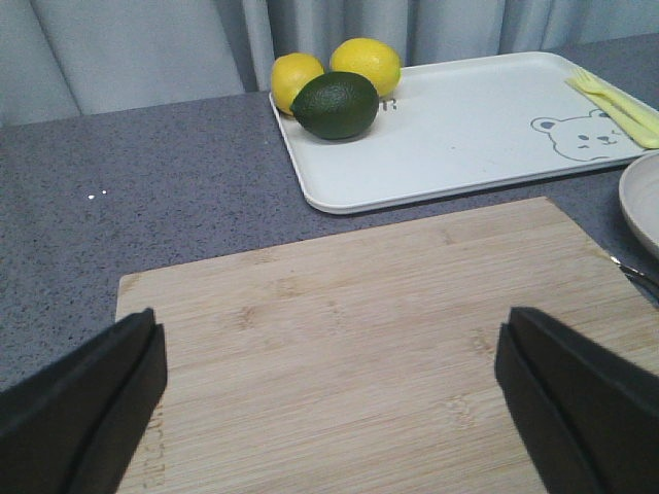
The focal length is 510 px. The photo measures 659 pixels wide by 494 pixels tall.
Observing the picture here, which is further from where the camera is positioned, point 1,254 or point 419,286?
point 1,254

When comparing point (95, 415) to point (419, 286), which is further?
point (419, 286)

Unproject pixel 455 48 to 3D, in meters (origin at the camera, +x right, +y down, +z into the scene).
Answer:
(0.159, -0.225, 0.647)

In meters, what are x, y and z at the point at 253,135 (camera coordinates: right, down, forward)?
(-0.077, -0.092, 0.517)

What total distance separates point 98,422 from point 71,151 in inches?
18.78

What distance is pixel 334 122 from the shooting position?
1.530ft

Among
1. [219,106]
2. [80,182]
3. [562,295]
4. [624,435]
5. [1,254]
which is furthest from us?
[219,106]

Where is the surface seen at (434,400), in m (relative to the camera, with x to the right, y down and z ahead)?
(0.054, 0.090, 0.263)

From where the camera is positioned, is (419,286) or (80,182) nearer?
(419,286)

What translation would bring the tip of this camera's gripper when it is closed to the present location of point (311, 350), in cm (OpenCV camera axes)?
(-1.0, 3.8, 17.3)

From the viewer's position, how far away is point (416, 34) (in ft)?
2.109

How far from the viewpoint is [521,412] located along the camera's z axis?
4.20 inches

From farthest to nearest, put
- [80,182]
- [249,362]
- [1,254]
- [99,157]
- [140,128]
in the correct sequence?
[140,128], [99,157], [80,182], [1,254], [249,362]

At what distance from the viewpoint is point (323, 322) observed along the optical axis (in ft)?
1.002

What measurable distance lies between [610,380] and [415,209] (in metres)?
0.340

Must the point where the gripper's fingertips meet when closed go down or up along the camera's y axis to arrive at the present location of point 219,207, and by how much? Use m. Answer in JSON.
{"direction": "up", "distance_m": 0.049}

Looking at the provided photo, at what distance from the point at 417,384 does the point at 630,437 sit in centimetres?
20.8

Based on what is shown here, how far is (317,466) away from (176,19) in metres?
0.468

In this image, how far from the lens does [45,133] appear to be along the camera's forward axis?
1.740ft

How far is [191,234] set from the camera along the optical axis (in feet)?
1.304

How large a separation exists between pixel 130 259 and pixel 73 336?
0.233 feet

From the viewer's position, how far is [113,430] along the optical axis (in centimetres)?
9.3

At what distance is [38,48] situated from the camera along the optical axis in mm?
511

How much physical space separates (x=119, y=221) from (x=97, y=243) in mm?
27

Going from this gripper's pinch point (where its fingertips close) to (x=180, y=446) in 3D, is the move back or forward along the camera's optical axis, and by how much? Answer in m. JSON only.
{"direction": "forward", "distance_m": 0.131}

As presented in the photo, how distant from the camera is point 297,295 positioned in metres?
0.323

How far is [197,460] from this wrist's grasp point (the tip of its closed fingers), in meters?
0.160
